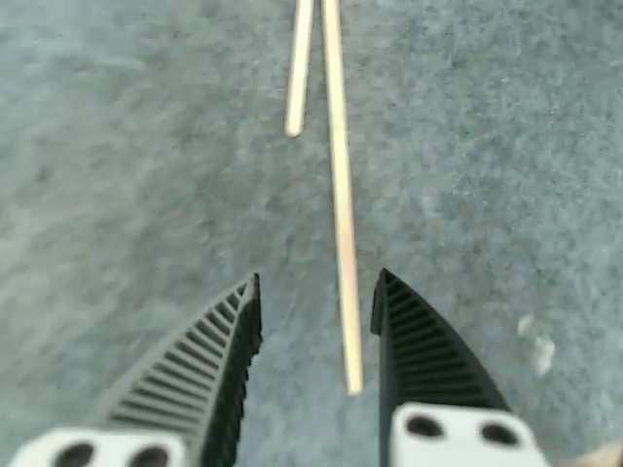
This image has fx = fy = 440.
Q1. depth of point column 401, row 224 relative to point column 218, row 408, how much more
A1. Approximately 9.9 cm

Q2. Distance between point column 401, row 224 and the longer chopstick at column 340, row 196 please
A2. Approximately 3.0 cm

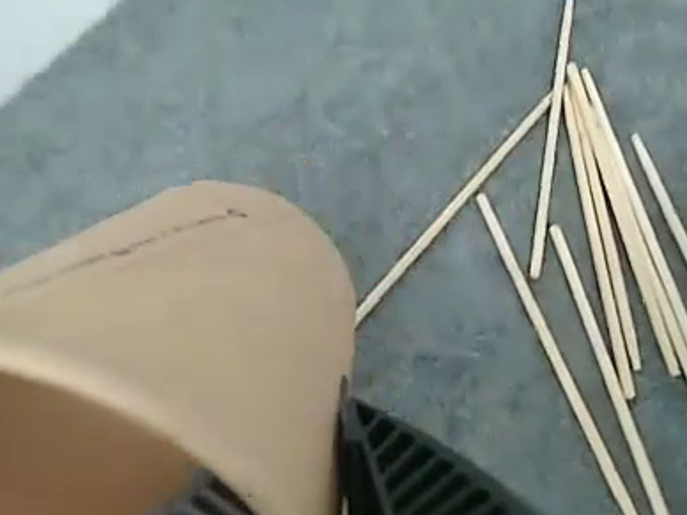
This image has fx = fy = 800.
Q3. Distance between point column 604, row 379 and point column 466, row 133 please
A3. Approximately 16.1 cm

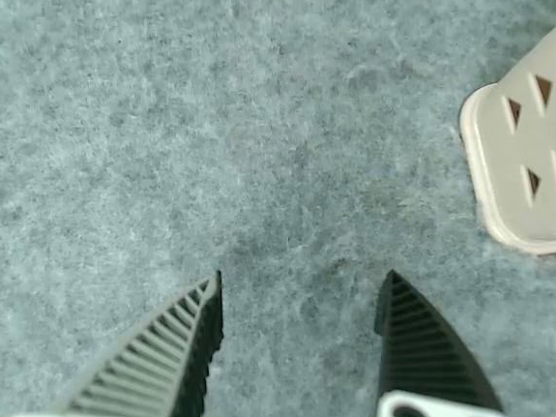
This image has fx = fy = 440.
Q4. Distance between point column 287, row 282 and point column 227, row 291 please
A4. Approximately 2.2 cm

